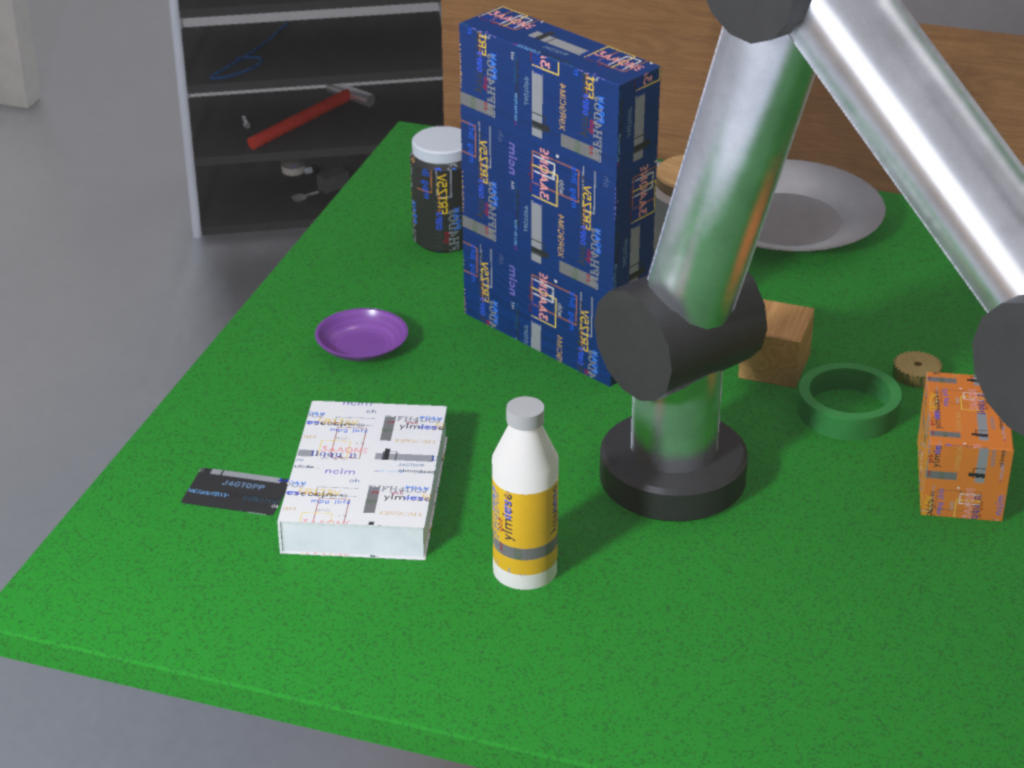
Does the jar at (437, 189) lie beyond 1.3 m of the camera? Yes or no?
yes
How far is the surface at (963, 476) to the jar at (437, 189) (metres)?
They're about 0.7 m apart.
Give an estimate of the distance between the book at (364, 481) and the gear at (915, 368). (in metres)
Just about 0.6 m.
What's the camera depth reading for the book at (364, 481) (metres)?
Looks like 1.7 m.
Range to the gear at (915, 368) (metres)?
Approximately 1.9 m.
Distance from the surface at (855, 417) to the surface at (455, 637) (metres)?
That's roughly 0.5 m.
